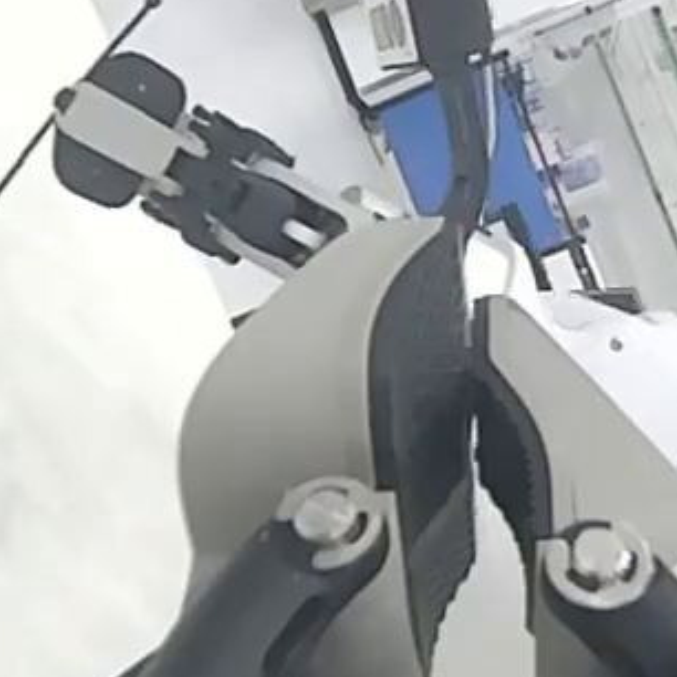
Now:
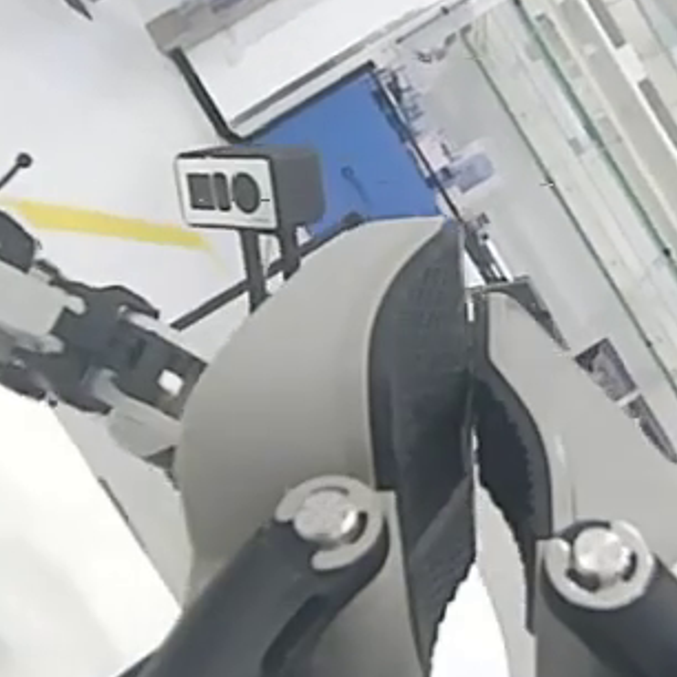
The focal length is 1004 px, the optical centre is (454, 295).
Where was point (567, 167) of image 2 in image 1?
out of view
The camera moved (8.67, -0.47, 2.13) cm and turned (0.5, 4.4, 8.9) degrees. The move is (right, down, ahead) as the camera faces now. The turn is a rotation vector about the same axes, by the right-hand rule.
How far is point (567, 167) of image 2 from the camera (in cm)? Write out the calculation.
Match in image 1: out of view, so can't triangulate
Depth: about 527.5 cm
